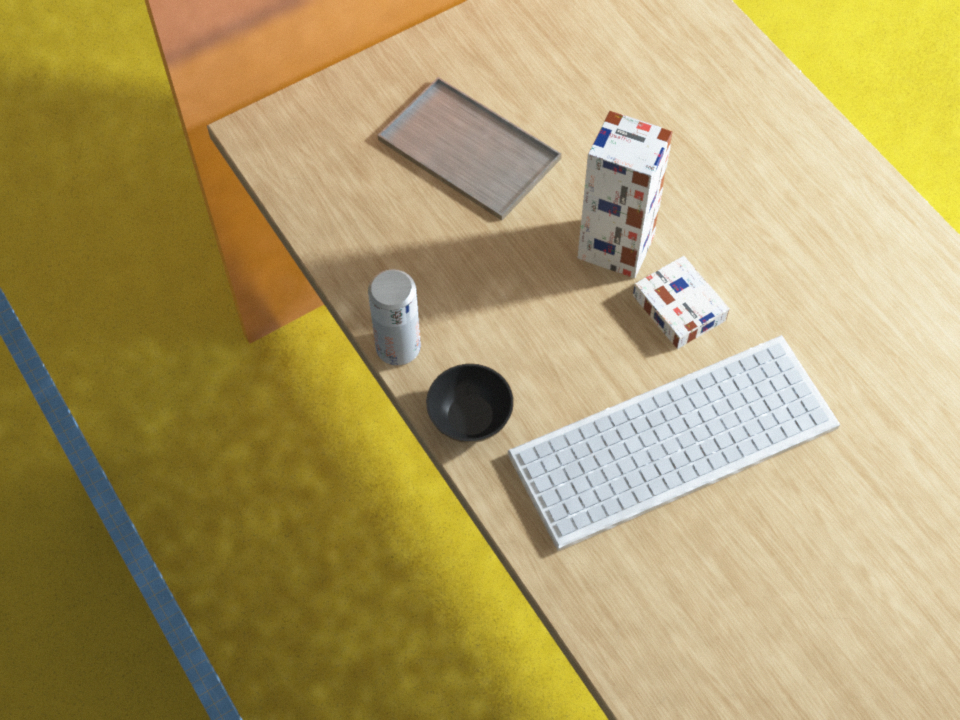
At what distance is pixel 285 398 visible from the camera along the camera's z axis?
7.910 feet

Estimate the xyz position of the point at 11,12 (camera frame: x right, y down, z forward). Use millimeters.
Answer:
(-934, -693, 2839)

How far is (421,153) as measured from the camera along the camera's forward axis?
1.828 meters

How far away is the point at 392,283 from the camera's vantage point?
1.578 meters

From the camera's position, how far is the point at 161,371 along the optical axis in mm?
2438

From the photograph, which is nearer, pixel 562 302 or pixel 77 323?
pixel 562 302

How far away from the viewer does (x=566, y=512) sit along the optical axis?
1.572 m

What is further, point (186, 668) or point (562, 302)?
point (562, 302)

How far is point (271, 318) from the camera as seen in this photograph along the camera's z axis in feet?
8.006

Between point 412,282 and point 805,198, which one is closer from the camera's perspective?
point 412,282

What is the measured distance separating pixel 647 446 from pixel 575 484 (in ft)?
0.313

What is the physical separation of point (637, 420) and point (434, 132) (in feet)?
1.601

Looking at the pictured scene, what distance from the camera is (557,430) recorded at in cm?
162.2

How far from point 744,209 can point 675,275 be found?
0.504 feet

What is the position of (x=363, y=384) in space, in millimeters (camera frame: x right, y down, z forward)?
(-198, 42, 2423)

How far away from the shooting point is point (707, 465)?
62.83 inches

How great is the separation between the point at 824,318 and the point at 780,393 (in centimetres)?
13.0
